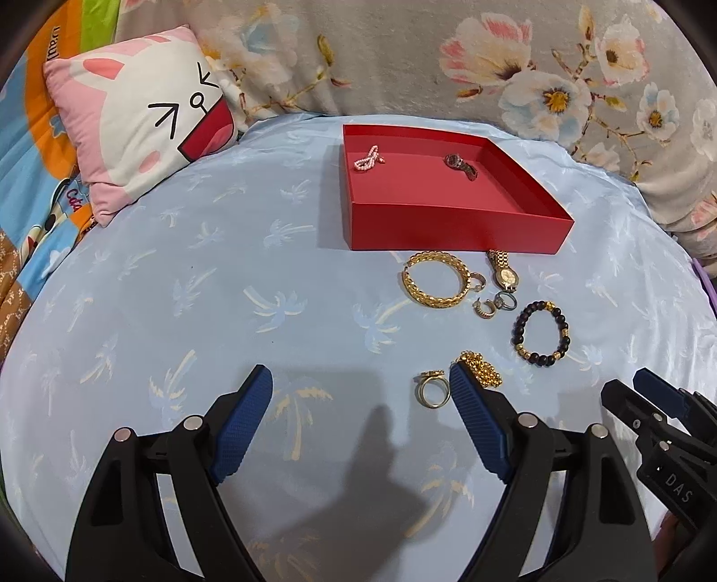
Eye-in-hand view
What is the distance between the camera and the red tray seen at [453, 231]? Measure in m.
~0.23 m
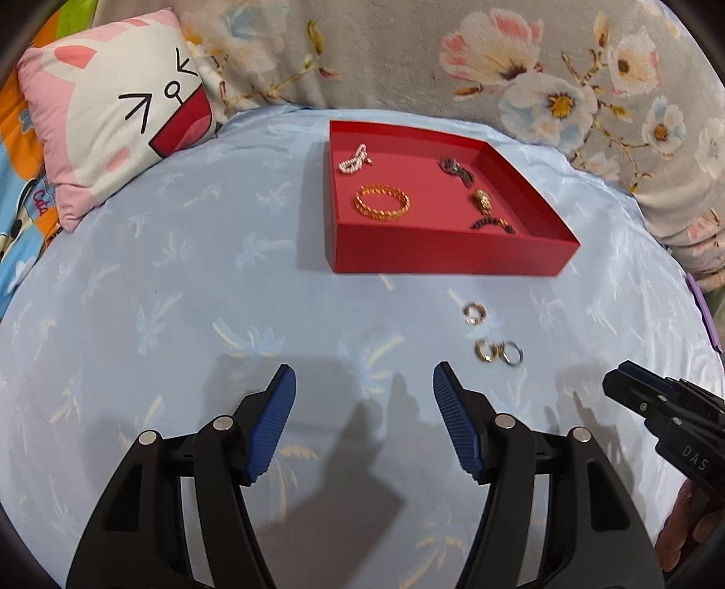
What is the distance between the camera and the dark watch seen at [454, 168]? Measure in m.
~0.35 m
